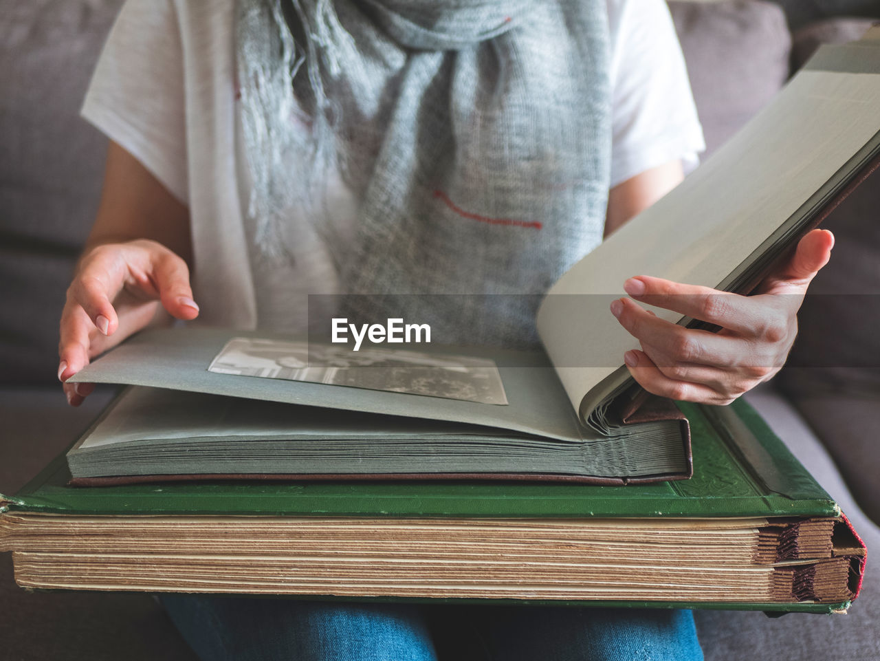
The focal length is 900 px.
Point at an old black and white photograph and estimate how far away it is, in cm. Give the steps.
Location: (366, 369)
Edge pixels: (218, 355), (500, 382)
Size in the image = √((500 − 218)² + (382 − 355)²) = 283 px
Actual size ≈ 13.5 cm
Depth = focal length × actual size / size in the image = 900 × 13.5 / 283 = 42.9 cm
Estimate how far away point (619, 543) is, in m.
0.373
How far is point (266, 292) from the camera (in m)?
0.603
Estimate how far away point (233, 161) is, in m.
0.578
